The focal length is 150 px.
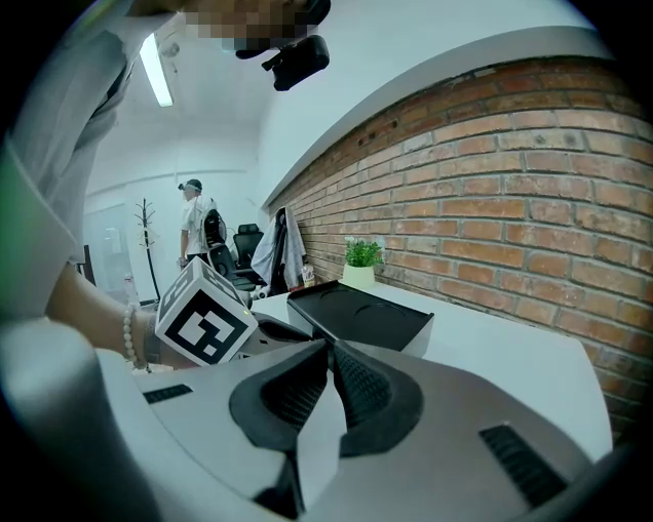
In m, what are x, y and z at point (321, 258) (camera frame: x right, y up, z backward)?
(-0.033, 0.015, -1.105)

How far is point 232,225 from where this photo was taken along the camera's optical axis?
2.446m

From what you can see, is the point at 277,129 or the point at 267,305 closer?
the point at 267,305

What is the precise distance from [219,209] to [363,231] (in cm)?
267.2

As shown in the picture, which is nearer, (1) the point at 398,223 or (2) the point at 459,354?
(2) the point at 459,354

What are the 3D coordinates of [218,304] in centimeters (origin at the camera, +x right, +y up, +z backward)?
(-8.5, -3.4, -10.5)

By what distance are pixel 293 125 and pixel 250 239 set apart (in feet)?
6.603

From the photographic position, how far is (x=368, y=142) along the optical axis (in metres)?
0.588

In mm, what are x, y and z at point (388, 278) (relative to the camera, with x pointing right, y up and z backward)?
(259, -73, -615)

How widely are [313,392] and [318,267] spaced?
1085 mm

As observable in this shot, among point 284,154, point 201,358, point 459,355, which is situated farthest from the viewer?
point 284,154

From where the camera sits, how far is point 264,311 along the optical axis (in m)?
0.413

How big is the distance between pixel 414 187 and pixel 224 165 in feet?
10.062

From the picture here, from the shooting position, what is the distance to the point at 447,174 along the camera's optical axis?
0.357 m

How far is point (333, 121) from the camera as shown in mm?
551

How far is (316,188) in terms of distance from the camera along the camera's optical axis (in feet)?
3.426

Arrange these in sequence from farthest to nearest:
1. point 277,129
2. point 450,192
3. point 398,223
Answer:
point 277,129 → point 398,223 → point 450,192

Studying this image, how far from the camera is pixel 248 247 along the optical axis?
248.5 centimetres

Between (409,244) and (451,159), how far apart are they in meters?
0.313

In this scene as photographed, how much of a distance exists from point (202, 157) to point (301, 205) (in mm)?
2395

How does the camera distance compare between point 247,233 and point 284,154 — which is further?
point 247,233

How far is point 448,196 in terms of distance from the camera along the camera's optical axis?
0.370m

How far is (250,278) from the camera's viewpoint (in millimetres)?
1489
